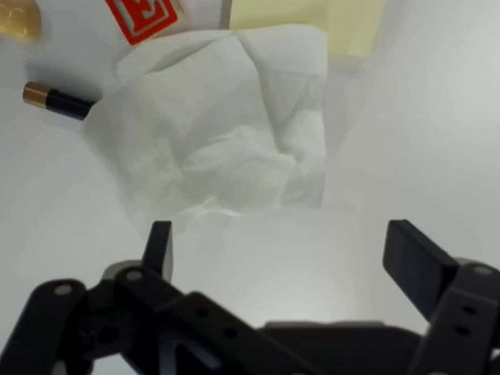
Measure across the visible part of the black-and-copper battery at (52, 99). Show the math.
Real size ≈ 4.2 cm
Endpoints: (23, 90), (89, 111)
Size in pixels = √((89 − 23)² + (111 − 90)²) = 69 px
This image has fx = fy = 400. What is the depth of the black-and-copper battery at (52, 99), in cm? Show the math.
Distance from the camera = focal length × real size ÷ size in pixels = 400 × 4.2 ÷ 69 = 24.3 cm
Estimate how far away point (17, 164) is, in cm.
29.0
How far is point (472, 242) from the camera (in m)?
0.27
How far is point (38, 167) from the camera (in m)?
0.29
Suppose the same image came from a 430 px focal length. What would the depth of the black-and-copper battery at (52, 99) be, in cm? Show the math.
Distance from the camera = focal length × real size ÷ size in pixels = 430 × 4.2 ÷ 69 = 26.2 cm
